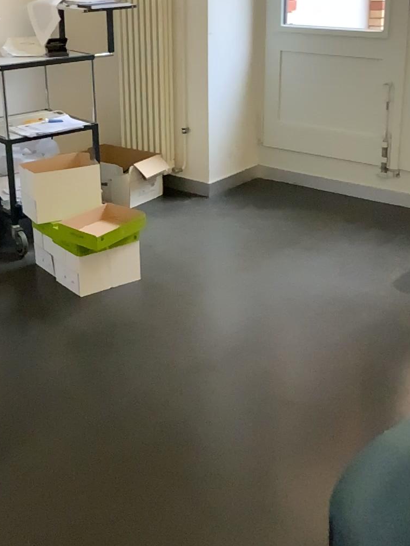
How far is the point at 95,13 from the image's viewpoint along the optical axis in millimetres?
4089

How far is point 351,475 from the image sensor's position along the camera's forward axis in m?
1.08

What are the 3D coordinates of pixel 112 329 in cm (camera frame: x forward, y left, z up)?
(335, 36, -22)

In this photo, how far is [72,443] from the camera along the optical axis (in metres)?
2.63

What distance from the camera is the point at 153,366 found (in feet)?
10.1

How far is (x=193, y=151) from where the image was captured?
4798 millimetres

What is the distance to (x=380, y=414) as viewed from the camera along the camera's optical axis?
281cm

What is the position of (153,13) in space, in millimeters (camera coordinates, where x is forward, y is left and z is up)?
(4571, 280, 1408)

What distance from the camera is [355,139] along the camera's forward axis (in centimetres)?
471

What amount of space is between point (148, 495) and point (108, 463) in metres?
0.19

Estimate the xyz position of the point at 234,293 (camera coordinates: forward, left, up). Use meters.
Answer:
(3.64, -0.12, -0.08)

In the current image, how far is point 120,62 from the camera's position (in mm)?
4674

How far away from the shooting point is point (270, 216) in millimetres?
4514
